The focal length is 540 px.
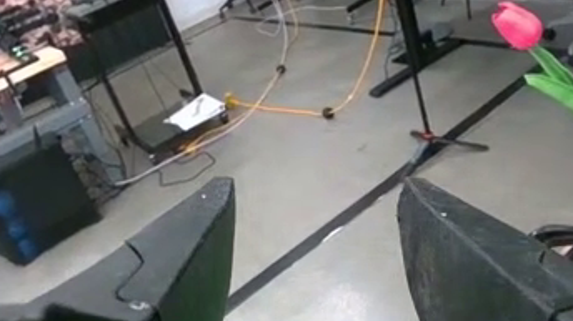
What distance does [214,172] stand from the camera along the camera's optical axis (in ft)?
9.34

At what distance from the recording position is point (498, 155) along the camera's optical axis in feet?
7.42

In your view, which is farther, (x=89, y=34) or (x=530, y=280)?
(x=89, y=34)

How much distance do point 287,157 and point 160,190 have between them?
2.279ft

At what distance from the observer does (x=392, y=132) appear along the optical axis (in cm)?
267.9

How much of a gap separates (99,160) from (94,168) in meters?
0.06

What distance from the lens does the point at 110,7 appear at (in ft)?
9.28

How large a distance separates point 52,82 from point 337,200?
1.55 m

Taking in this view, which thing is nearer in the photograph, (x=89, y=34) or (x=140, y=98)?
(x=89, y=34)

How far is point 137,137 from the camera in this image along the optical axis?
10.675 feet

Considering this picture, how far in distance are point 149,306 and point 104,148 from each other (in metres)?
3.01

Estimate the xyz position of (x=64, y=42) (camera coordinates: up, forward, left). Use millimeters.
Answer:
(666, 2945, 1257)

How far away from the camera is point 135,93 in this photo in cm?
403.5

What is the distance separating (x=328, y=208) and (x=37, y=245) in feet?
4.72

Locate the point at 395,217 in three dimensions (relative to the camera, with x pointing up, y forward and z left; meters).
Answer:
(-0.215, 2.131, -0.419)

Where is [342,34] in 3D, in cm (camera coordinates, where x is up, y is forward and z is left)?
(96.0, 403.4, -41.7)

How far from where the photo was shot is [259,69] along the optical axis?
12.893 feet

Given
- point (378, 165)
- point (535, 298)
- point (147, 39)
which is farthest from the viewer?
point (147, 39)

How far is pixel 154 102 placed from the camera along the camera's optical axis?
148.78 inches

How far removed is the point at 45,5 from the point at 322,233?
200.9 centimetres

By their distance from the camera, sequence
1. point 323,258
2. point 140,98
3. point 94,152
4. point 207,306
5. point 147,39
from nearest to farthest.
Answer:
point 207,306, point 323,258, point 94,152, point 140,98, point 147,39

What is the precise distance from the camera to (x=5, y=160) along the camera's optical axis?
2.48 m

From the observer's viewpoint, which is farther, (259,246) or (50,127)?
(50,127)
